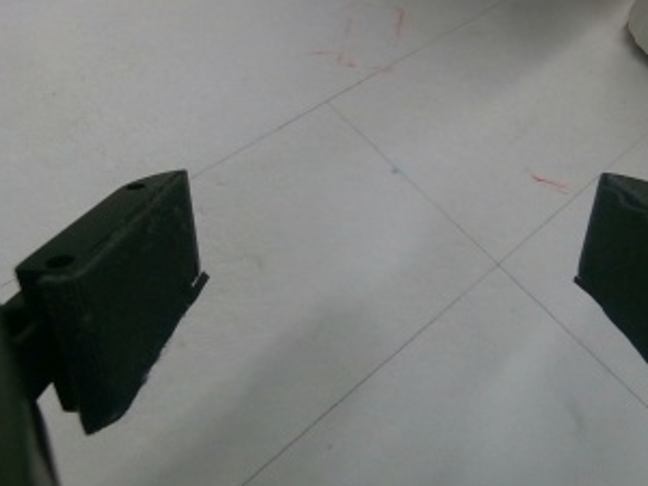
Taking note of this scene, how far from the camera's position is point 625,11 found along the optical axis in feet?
0.707

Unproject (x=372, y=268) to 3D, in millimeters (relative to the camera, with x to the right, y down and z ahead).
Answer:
(16, 8, 152)

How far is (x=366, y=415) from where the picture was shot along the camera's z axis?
0.130m

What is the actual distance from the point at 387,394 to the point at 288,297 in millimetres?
42

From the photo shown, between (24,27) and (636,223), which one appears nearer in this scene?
(636,223)

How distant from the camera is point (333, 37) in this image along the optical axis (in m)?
0.207

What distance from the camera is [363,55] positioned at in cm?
20.1

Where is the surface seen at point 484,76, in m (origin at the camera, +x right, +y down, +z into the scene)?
(0.069, -0.071, 0.195)

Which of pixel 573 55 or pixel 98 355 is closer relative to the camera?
pixel 98 355

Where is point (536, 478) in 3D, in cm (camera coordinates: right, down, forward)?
(5.7, 6.3, 12.1)

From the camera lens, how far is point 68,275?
64 mm

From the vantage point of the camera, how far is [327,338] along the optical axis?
14.1 centimetres

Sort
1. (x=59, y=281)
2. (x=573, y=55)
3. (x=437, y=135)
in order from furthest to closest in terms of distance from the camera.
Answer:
(x=573, y=55), (x=437, y=135), (x=59, y=281)

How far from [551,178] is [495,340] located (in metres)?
0.070

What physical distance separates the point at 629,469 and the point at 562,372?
0.029 metres

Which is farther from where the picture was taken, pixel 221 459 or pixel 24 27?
pixel 24 27

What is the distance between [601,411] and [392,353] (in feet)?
0.205

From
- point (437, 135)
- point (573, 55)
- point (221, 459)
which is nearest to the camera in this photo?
point (221, 459)

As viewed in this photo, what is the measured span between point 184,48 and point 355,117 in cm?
8.1

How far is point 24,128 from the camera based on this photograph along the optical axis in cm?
18.1

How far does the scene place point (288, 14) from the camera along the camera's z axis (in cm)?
21.5

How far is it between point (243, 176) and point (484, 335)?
0.099 m

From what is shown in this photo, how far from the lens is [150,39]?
20.6 centimetres
